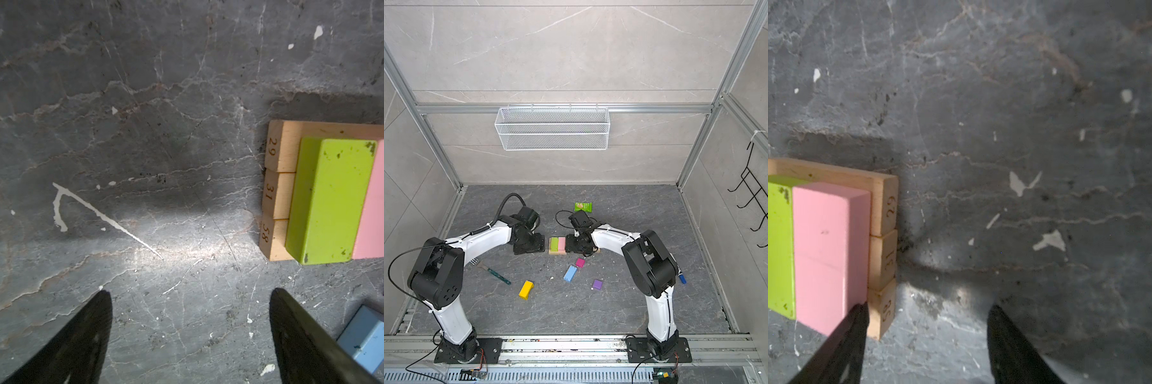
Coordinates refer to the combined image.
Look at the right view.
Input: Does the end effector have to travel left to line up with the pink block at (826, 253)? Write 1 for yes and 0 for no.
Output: 1
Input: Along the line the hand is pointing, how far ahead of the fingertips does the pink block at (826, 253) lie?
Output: 5 millimeters
